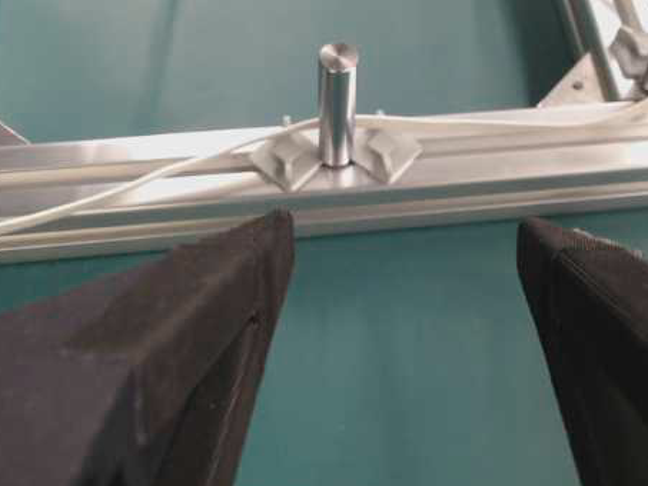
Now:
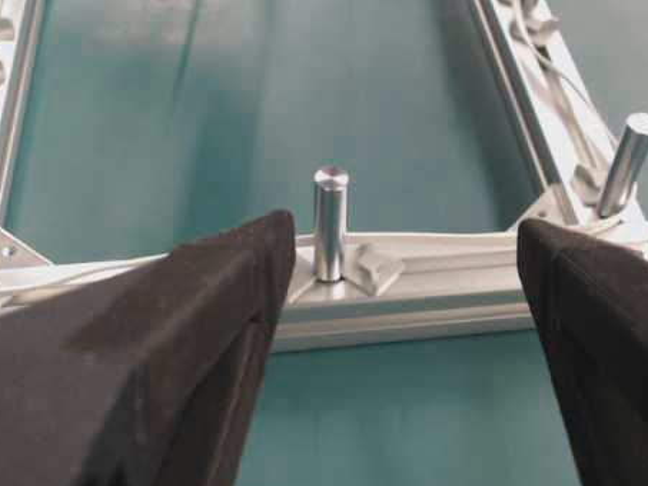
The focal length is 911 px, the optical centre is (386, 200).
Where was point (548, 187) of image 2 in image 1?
[585, 54]
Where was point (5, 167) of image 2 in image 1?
out of view
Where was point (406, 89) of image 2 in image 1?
out of view
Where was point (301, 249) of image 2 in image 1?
[305, 129]
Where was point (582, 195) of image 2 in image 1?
[624, 64]
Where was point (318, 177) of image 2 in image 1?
[323, 55]
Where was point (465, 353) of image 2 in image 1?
[486, 242]
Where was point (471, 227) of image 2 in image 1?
[496, 96]
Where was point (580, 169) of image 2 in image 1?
[622, 33]
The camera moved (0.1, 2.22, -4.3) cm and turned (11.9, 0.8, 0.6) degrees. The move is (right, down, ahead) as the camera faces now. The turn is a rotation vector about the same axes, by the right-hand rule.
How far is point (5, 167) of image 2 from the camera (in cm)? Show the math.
Same point in image 1: out of view, so can't triangulate
Estimated depth ≈ 41.1 cm
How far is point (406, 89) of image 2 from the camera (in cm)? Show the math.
Same point in image 1: out of view, so can't triangulate
Estimated depth ≈ 48.9 cm
